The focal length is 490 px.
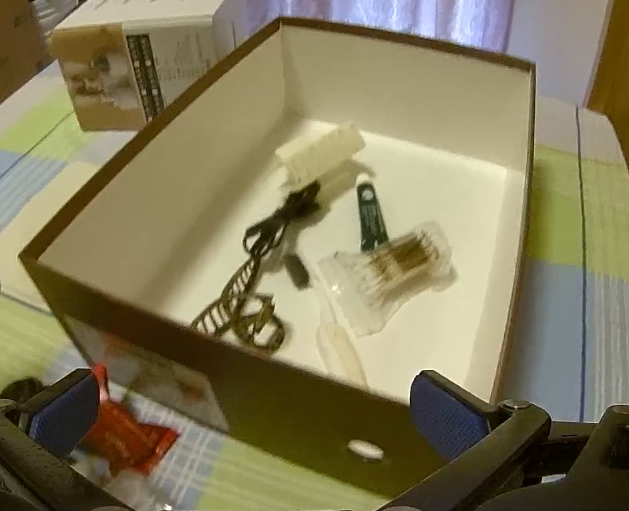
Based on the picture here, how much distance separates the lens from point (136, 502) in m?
0.257

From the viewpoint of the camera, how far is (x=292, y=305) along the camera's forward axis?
0.358 m

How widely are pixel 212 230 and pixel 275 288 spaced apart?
82 mm

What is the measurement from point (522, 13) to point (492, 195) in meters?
0.891

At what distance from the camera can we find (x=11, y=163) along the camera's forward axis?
0.487 m

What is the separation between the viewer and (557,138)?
0.507m

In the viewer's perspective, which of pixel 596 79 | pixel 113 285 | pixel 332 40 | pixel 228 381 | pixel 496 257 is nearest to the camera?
pixel 228 381

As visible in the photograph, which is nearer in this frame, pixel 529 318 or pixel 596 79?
pixel 529 318

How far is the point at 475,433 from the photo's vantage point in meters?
0.100

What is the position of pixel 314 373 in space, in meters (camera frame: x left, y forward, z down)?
(-0.001, 0.190, 0.045)

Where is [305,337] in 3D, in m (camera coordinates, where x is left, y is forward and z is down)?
(0.006, 0.340, 0.056)

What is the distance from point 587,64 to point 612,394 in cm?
45.6

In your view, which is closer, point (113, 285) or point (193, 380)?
point (193, 380)

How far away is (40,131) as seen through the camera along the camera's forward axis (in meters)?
0.528

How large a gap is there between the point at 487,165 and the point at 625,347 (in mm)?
223

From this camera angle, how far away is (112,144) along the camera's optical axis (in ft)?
1.649

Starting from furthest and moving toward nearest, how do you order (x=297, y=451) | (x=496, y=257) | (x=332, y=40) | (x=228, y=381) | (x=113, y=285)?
1. (x=332, y=40)
2. (x=496, y=257)
3. (x=113, y=285)
4. (x=297, y=451)
5. (x=228, y=381)

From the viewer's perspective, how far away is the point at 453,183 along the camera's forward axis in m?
0.450

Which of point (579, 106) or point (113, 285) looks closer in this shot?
point (113, 285)

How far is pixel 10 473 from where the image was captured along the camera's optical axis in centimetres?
6.3

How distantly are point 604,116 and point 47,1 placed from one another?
4.863ft

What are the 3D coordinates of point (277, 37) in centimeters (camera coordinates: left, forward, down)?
(3.1, 44.9, -20.8)

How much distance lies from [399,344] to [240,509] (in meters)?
0.152
